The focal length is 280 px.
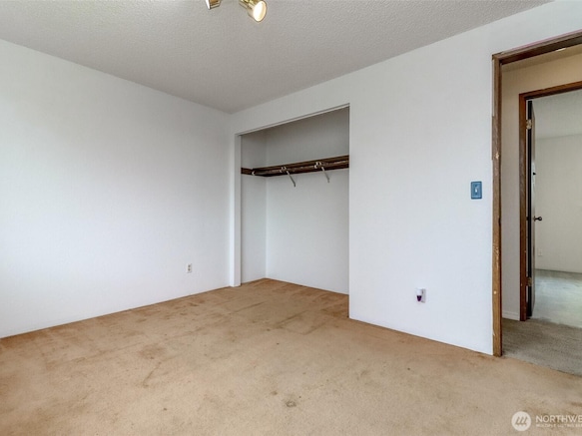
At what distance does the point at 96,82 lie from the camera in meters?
2.85

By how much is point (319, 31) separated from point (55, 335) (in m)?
3.36

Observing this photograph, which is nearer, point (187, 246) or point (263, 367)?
point (263, 367)

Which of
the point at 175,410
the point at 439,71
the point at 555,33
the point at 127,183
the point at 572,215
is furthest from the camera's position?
the point at 572,215

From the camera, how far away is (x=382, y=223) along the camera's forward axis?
268 cm

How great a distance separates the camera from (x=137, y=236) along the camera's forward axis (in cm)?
318

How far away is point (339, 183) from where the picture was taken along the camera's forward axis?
3.85 m

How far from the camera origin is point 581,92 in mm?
3404

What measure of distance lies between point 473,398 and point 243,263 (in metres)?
3.25

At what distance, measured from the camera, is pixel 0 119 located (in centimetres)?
233

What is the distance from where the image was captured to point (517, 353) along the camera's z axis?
2144 mm

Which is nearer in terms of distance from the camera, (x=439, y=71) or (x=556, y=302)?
(x=439, y=71)

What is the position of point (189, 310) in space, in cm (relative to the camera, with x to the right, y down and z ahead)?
(-112, 102, 309)

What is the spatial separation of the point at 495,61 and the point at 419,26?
2.02 ft

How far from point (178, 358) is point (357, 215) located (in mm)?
1991

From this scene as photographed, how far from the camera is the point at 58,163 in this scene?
2.63 m

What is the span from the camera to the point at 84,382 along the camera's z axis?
1753 millimetres

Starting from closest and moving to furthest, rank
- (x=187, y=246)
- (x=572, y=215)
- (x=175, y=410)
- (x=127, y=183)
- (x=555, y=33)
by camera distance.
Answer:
(x=175, y=410), (x=555, y=33), (x=127, y=183), (x=187, y=246), (x=572, y=215)

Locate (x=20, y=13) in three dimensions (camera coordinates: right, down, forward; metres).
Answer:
(-1.94, -1.47, 2.00)

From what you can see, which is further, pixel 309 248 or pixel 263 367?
pixel 309 248

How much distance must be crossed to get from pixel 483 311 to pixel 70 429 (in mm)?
2689

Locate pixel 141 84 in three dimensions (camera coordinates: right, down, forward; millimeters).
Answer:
(-1696, -1513, 3167)

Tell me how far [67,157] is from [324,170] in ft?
9.19
